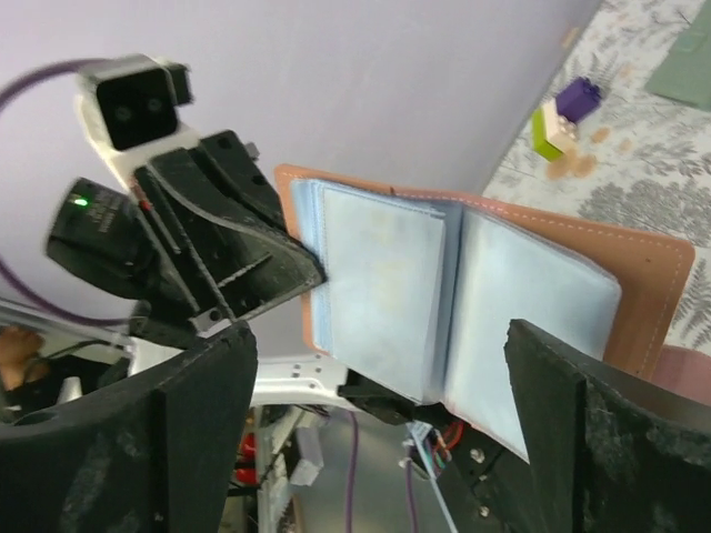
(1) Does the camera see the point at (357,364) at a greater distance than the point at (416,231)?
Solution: Yes.
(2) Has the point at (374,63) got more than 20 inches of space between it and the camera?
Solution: Yes.
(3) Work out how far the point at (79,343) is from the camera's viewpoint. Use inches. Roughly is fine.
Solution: 29 inches.
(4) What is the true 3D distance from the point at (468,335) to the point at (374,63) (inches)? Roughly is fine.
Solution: 23 inches.
